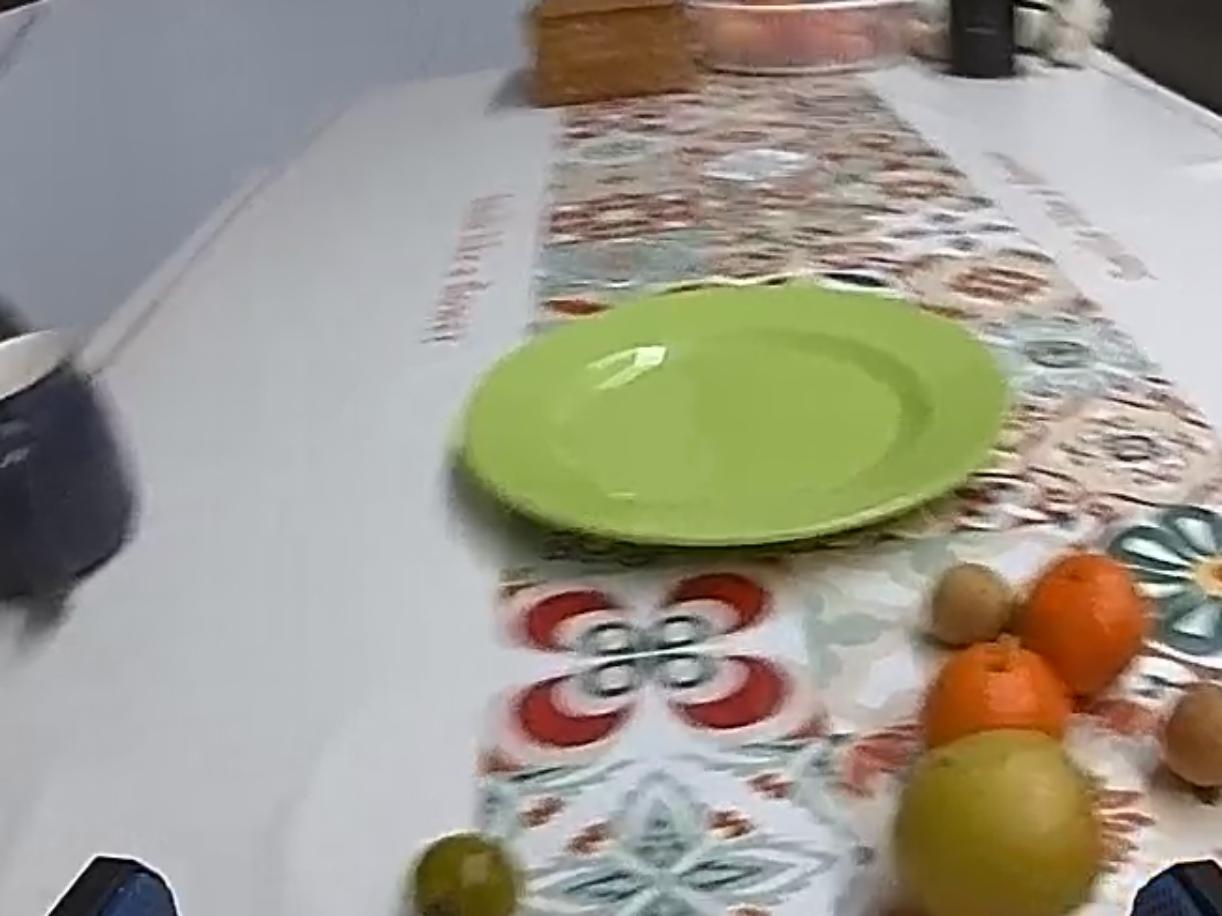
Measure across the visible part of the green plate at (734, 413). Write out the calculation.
Real size ≈ 21.5 cm
Edges: (463, 431), (1006, 399)
Apparent size = √((1006 − 463)² + (431 − 399)²) = 544 px
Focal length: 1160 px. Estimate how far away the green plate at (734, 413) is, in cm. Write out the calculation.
Distance = focal length × real size / apparent size = 1160 × 21.5 / 544 = 45.8 cm
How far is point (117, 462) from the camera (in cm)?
44.0
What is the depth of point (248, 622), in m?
0.397
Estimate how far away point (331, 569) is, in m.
0.419
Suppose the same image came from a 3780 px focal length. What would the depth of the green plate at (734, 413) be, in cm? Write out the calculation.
Distance = focal length × real size / apparent size = 3780 × 21.5 / 544 = 149.4 cm
